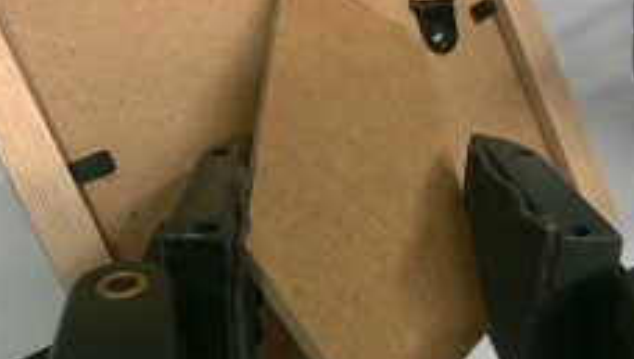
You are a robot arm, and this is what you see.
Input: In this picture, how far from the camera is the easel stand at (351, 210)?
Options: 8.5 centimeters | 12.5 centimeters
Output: 8.5 centimeters
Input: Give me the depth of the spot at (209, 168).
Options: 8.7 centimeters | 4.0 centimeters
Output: 8.7 centimeters
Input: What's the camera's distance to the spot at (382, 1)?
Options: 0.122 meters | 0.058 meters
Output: 0.122 meters
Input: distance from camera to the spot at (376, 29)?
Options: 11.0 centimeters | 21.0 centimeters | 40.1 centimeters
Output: 11.0 centimeters
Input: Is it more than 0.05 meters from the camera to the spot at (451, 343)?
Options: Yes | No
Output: Yes
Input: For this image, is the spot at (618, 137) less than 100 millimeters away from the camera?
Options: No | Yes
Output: No
